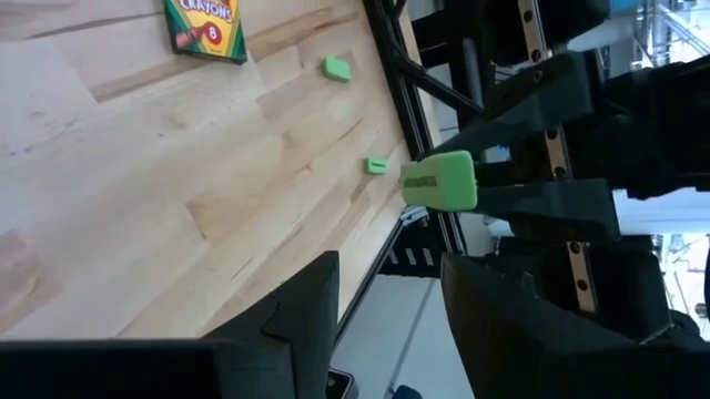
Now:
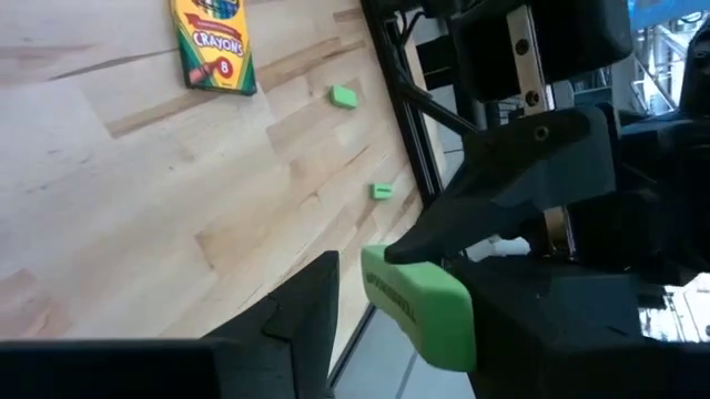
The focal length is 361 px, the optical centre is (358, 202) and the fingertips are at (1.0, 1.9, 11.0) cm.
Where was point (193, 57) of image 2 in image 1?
[180, 20]
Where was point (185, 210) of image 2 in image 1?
[176, 178]
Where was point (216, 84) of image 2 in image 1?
[205, 50]
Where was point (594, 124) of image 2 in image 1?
[574, 63]
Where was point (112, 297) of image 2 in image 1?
[103, 263]
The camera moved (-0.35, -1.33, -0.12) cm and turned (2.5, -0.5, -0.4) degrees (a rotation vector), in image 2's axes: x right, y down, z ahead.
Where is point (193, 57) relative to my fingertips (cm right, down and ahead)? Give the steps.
In image 1: (180, 20)
Lens distortion: small
Without the rotation = (180, 20) rotated by (-2.5, 0.5, 0.4) degrees = (189, 39)
Shift in y = 39 - 57 = -18 px
Pixels from centre = 39 - 202 = -163 px
Depth = (focal length * move down - pixels from centre * move ahead) / shift = (361 * (-1.33) - (-163) * (-0.12)) / (-18) = (-480.13 - 19.56) / (-18) = -499.69 / (-18) = 27.8 cm
Right of the camera ≈ -12.8 cm
Down from the camera ≈ -11.4 cm
From the fingertips = (right, down, depth) - fingertips = (-12.8, -11.4, 27.8) - (1.0, 1.9, 11.0) = (-13.8, -13.3, 16.8) cm
Between the fingers? no
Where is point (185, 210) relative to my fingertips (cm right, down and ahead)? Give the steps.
In image 1: (176, 178)
Lens distortion: small
Without the rotation = (176, 178) rotated by (-2.5, 0.5, 0.4) degrees = (180, 193)
Shift in y = 193 - 210 = -17 px
Pixels from centre = 193 - 202 = -9 px
Depth = (focal length * move down - pixels from centre * move ahead) / shift = (361 * (-1.33) - (-9) * (-0.12)) / (-17) = (-480.13 - 1.08) / (-17) = -481.21 / (-17) = 28.3 cm
Right of the camera = (x - centre x) * depth / focal length = (185 - 358) * 28.3 / 361 = -13.6 cm
Down from the camera = (y - centre y) * depth / focal length = (210 - 202) * 28.3 / 361 = 0.6 cm
From the fingertips = (right, down, depth) - fingertips = (-13.6, 0.6, 28.3) - (1.0, 1.9, 11.0) = (-14.6, -1.3, 17.3) cm
Between the fingers? no
